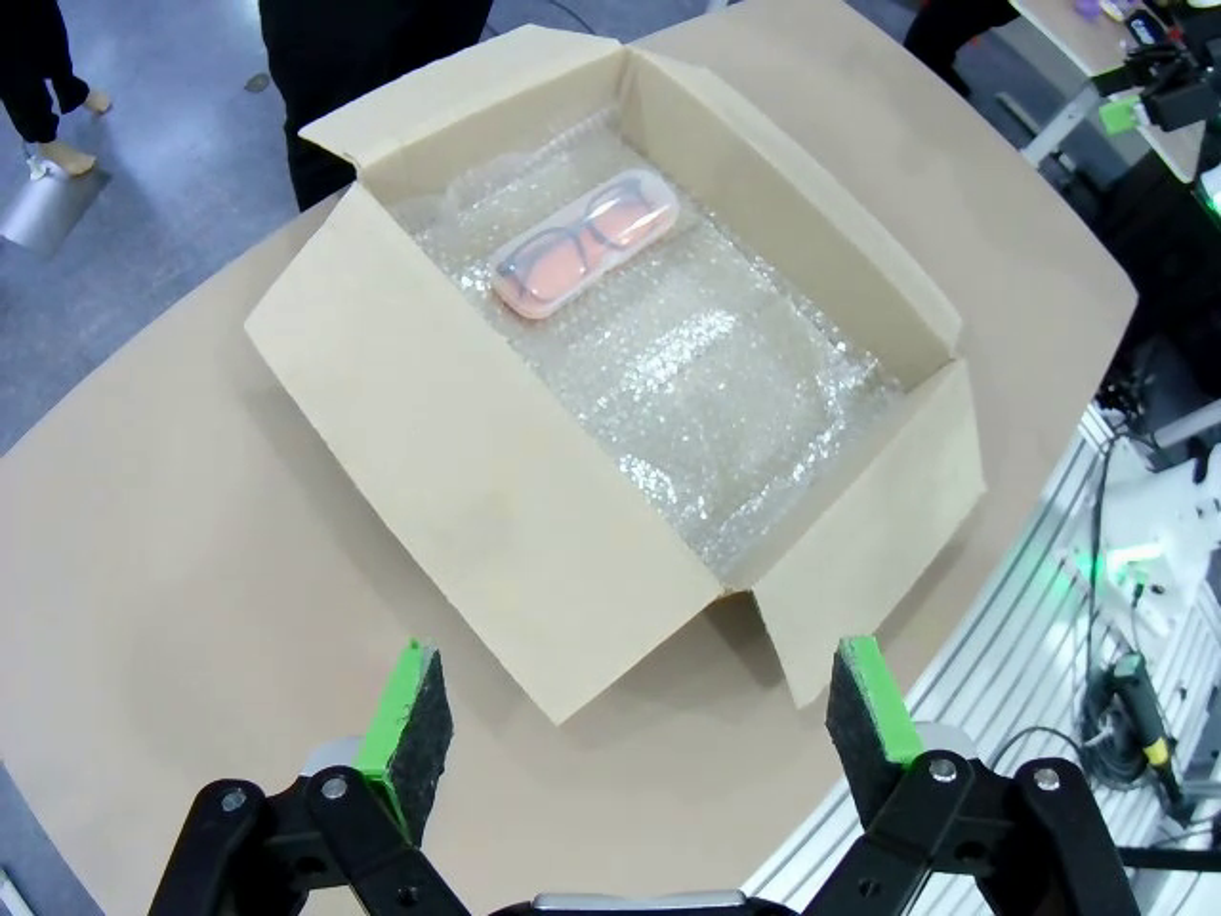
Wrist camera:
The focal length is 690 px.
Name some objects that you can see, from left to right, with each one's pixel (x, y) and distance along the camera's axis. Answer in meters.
1. eyeglasses: [537, 273]; 0.486 m
2. open cardboard box: [567, 575]; 0.380 m
3. clear bubble wrap: [716, 386]; 0.507 m

